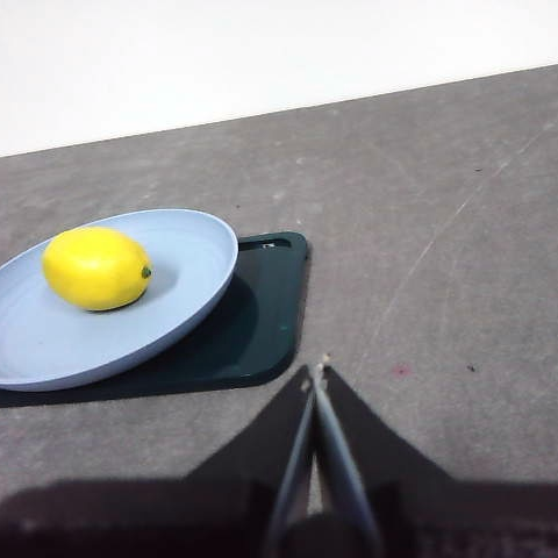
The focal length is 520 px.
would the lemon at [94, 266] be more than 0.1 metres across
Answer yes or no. no
